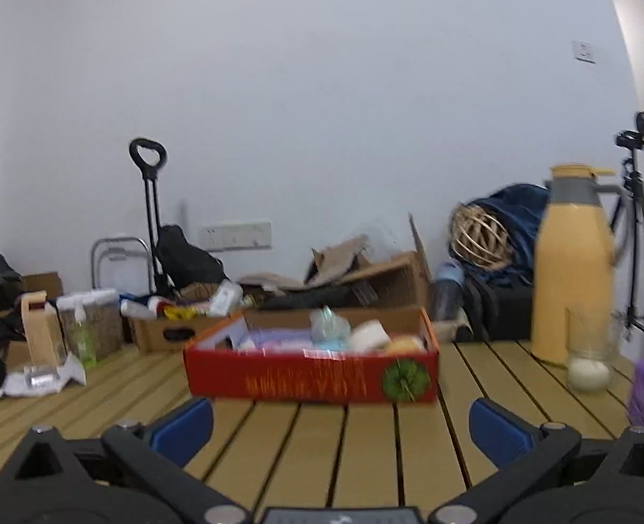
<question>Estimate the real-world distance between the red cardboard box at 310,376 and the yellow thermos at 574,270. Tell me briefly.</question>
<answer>Straight line: 40.4 cm.</answer>
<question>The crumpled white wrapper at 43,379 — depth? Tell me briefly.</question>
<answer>Estimated at 55.0 cm.</answer>
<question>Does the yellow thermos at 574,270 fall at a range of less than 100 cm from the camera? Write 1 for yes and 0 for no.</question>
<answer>1</answer>
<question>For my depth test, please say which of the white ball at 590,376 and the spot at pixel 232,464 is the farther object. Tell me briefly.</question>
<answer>Farther: the white ball at 590,376</answer>
